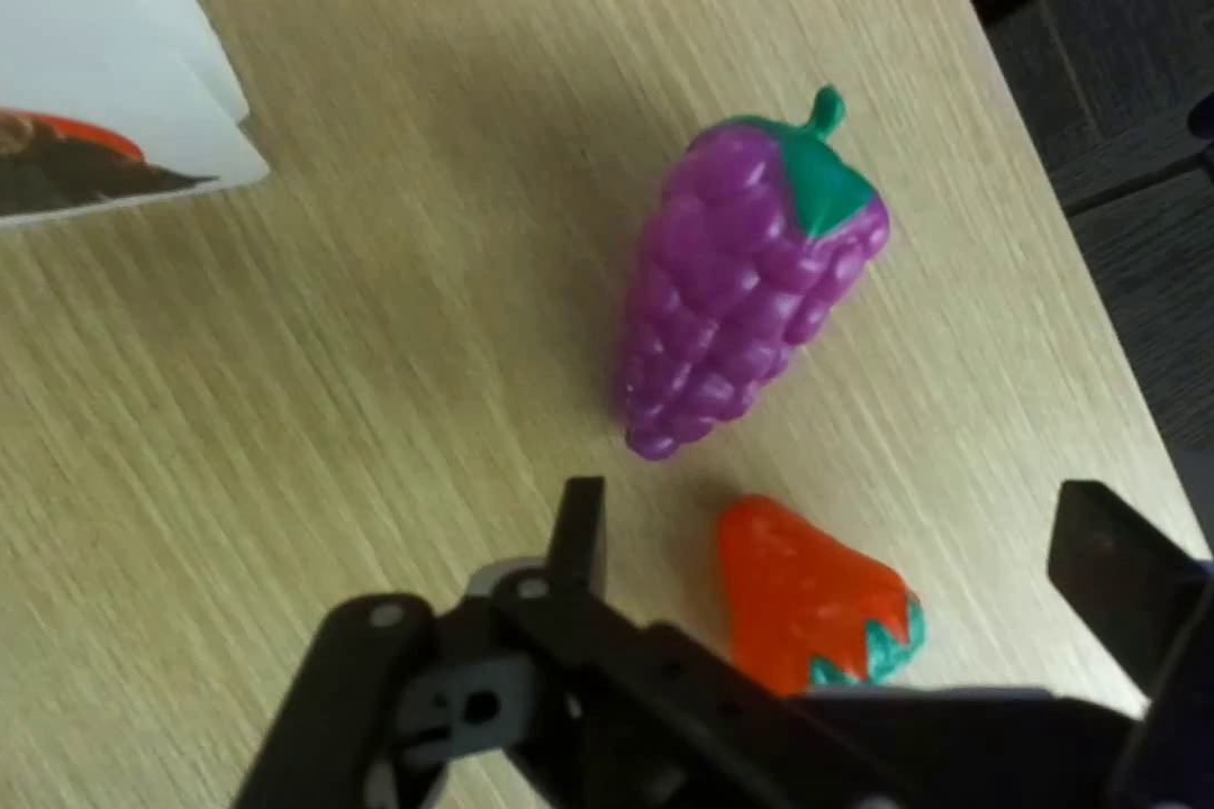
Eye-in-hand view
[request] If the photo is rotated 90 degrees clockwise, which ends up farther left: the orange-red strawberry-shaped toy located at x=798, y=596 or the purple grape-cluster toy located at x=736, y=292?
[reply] the orange-red strawberry-shaped toy
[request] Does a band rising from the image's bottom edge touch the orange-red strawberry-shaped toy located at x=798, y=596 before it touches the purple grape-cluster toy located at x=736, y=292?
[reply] yes
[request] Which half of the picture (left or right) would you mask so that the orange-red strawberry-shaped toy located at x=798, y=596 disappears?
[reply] right
